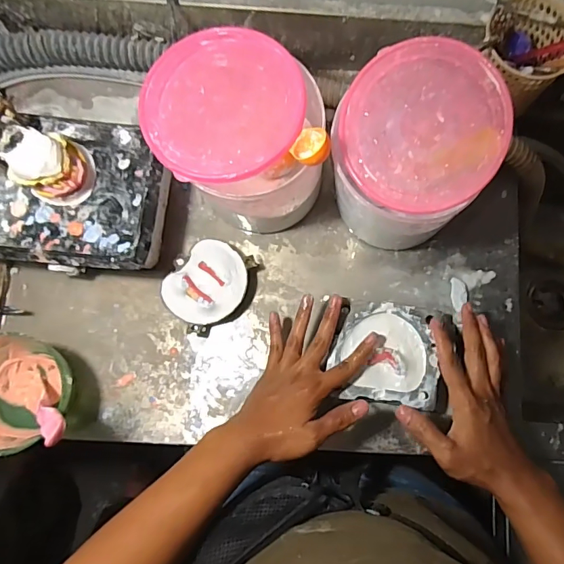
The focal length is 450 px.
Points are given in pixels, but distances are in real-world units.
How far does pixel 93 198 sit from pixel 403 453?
1.492ft

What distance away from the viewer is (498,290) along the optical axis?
0.534 meters

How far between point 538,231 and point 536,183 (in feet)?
0.707

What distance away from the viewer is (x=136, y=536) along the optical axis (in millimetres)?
387

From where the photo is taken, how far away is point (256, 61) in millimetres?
439

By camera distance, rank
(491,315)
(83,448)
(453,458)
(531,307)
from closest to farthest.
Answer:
(453,458) < (491,315) < (531,307) < (83,448)

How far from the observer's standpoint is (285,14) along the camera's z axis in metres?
0.532

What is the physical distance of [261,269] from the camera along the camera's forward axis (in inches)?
22.71

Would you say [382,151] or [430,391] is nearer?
[382,151]

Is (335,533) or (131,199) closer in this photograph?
(335,533)

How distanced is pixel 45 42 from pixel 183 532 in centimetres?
57.6

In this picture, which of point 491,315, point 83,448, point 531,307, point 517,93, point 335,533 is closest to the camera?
point 335,533

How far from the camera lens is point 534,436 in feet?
1.646

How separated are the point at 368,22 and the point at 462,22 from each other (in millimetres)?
109

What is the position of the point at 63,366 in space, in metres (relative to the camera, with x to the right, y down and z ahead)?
(-0.225, 0.090, 0.502)

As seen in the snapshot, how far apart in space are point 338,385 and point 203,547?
7.74 inches

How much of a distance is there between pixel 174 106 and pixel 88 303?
0.913 feet

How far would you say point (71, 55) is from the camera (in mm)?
594

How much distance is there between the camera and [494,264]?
21.29 inches

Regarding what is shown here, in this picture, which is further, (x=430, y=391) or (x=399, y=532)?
(x=430, y=391)

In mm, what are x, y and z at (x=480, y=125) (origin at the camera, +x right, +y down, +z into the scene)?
(182, -143, 391)

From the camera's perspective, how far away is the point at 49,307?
593 millimetres

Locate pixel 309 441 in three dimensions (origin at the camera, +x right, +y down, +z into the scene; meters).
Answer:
(0.030, 0.160, 0.442)
